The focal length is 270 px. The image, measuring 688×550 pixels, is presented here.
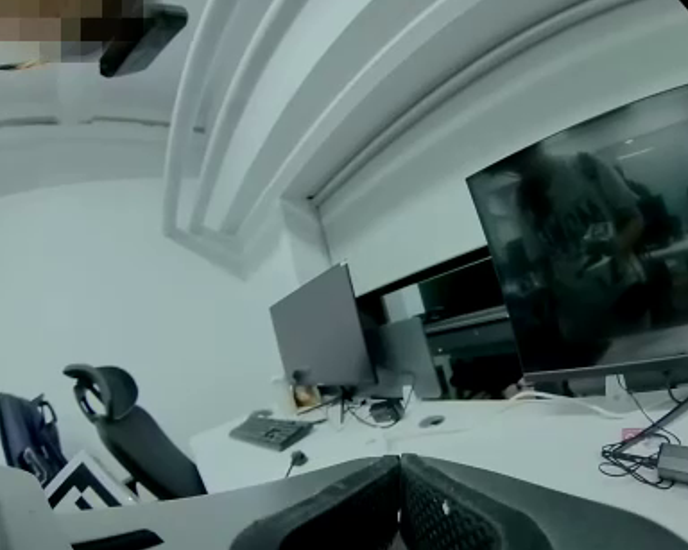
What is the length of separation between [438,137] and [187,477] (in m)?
1.33

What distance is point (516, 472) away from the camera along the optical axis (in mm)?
267

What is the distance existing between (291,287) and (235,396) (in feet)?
2.91

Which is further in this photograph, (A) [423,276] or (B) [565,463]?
(A) [423,276]

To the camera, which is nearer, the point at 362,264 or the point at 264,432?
the point at 264,432

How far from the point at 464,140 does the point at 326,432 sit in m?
1.03

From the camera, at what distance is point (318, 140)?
1.12 meters

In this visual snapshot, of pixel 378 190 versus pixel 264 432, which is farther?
pixel 378 190

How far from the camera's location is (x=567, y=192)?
0.961ft

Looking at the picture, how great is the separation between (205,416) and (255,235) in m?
1.18

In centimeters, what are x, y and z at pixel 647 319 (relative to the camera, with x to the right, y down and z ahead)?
(38.6, 3.9, 21.1)

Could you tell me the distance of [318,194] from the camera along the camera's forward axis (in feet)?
4.77

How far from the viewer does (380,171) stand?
1138 mm

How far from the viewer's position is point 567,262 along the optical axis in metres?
0.30

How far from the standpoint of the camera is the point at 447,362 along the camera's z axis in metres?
1.01

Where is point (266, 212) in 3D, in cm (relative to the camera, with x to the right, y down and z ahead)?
(-44.6, -36.0, 157.2)

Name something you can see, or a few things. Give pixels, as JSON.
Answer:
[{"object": "power brick", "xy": [687, 463]}, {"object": "big monitor", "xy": [676, 226]}]

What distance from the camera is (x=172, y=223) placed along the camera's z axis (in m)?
1.71
